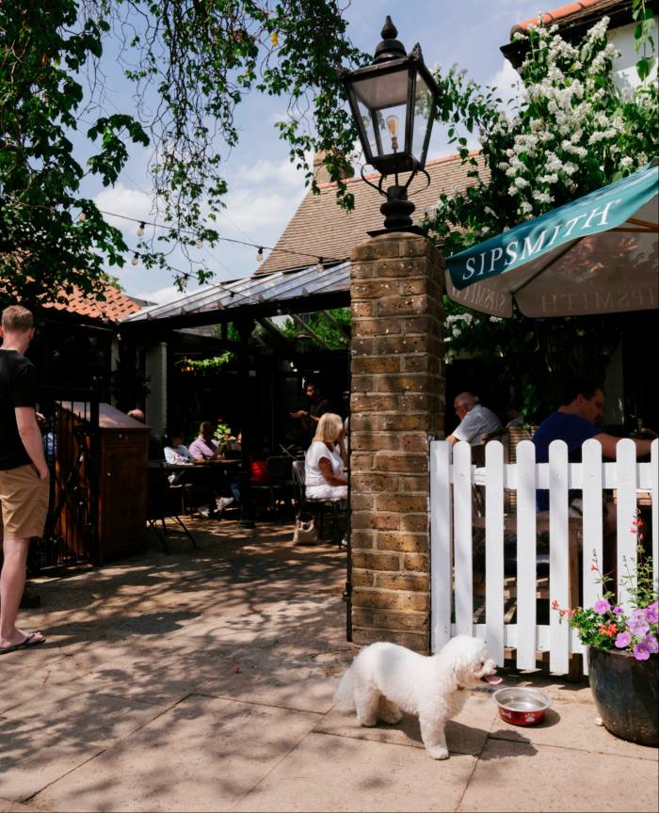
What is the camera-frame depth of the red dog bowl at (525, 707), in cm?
283.6
